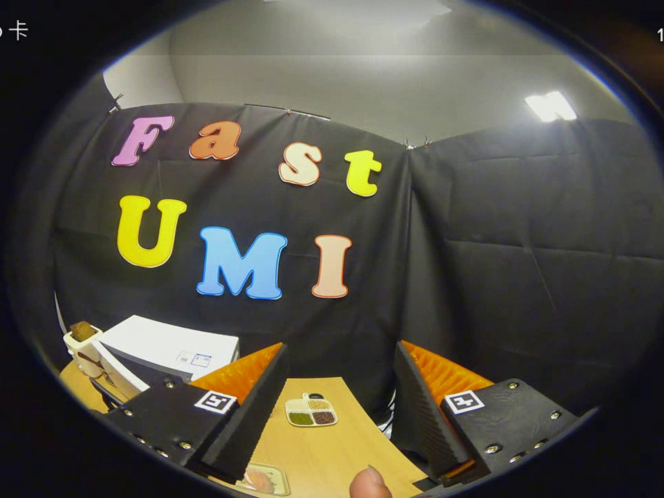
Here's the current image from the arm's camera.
the surface at [164, 272] → the surface at [166, 348] length:
35.9 cm.
the surface at [476, 152] distance from the surface at [340, 249]:
81.6 cm.
Euclidean the surface at [438, 321]–the surface at [298, 320]:
54.8 cm.
the surface at [438, 321] range from camera:
75.9 cm.
the surface at [207, 176] distance from viewpoint:
71.7 cm.
